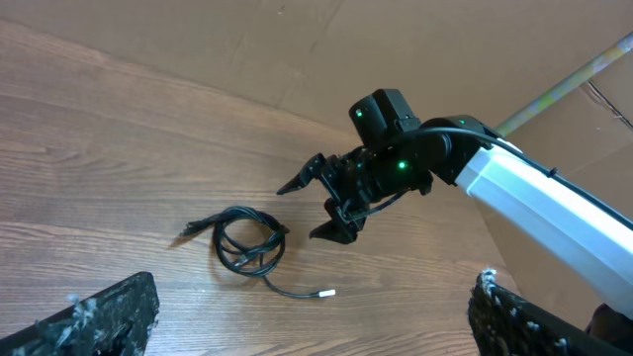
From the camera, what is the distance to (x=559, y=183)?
1.004 feet

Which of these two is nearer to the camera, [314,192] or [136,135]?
[136,135]

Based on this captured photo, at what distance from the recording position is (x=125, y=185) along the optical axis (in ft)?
1.632

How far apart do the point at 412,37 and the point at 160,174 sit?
1.954 ft

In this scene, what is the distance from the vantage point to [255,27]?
63.8cm

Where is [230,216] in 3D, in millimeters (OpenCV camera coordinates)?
(-149, 65, 554)

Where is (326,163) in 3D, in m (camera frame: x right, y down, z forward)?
(0.013, -0.020, 0.447)

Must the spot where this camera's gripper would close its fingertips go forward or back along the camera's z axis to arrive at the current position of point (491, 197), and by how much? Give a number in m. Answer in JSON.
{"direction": "forward", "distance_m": 0.230}

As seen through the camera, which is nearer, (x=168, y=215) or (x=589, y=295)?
(x=168, y=215)

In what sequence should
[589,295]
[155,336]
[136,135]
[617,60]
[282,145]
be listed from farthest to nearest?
[617,60] → [589,295] → [282,145] → [136,135] → [155,336]

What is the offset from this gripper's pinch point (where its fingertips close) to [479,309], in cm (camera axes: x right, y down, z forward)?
(4.7, 0.4, -0.4)

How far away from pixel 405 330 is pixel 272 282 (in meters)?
0.292

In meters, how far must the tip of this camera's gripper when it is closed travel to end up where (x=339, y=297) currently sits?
0.533

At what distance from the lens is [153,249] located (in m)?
0.467

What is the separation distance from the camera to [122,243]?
0.449 meters

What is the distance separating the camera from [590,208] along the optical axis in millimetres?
287

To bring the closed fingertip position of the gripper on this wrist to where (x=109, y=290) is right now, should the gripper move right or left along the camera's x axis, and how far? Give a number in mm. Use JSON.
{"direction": "left", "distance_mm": 50}

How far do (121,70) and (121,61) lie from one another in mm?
27

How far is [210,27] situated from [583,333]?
69.8cm

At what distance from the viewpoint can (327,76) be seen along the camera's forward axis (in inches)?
30.16

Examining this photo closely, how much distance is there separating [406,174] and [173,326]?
0.363 meters

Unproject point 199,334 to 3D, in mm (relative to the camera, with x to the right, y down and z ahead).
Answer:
(-162, 214, 436)

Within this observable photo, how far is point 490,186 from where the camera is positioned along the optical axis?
0.323 metres

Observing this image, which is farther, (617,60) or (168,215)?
(617,60)

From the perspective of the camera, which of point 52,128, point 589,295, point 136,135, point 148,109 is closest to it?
point 52,128

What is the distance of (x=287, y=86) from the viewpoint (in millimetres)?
768

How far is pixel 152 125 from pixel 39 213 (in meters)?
0.231
